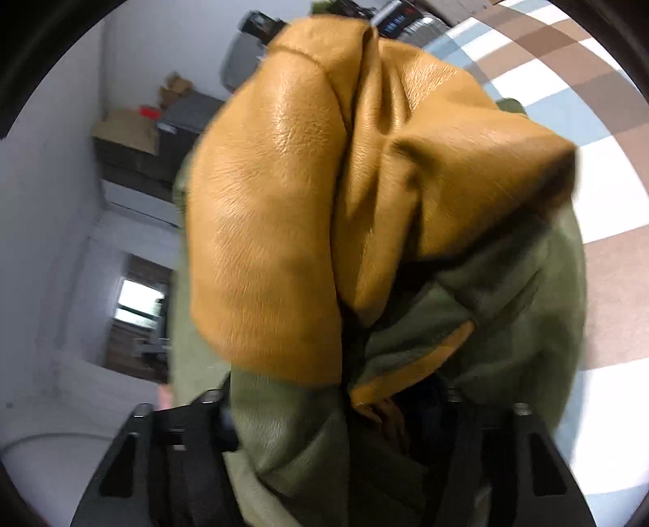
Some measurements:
estimated depth of point (144, 151) - 1.52 meters
distance camera to point (120, 334) - 2.08 meters
distance from camera to point (183, 94) - 1.30 meters
point (269, 438) z distance from camera - 0.06 meters
farther from lens, point (243, 371) or point (142, 230) - point (142, 230)
sensor-to-point (157, 226) distance - 2.54 meters
